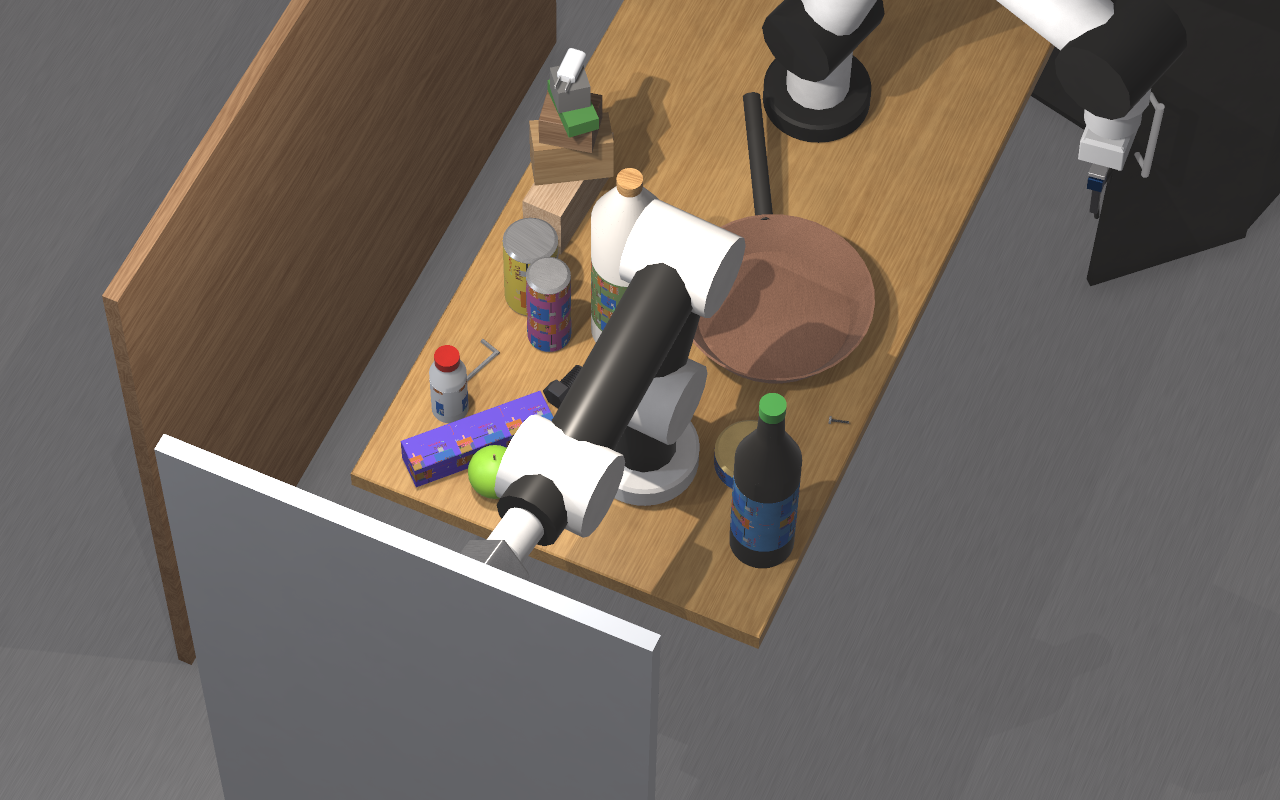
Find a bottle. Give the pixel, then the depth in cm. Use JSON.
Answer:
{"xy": [448, 385], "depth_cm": 417.1}

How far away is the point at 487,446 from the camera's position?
416.9cm

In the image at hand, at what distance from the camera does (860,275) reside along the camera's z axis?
431.8 centimetres

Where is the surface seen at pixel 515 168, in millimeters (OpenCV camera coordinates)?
(-185, -344, 5291)

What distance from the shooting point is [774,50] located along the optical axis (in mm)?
4371

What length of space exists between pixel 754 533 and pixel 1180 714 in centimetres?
100.0

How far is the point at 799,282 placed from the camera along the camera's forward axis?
14.267 ft

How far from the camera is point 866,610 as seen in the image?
490.6cm

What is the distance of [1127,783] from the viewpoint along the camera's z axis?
477.2 cm

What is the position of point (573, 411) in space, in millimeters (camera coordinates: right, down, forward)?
(-72, 12, 3872)

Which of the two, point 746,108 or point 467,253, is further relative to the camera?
point 467,253

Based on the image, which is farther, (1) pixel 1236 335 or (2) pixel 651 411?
(1) pixel 1236 335

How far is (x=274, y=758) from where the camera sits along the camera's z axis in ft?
13.377

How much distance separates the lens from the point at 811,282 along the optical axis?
171.21 inches

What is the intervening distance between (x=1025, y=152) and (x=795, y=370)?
1.156 meters

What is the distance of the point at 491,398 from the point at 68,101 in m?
1.357

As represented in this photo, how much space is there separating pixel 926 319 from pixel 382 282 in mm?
790

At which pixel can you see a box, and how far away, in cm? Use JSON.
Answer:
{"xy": [467, 438], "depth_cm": 418.4}
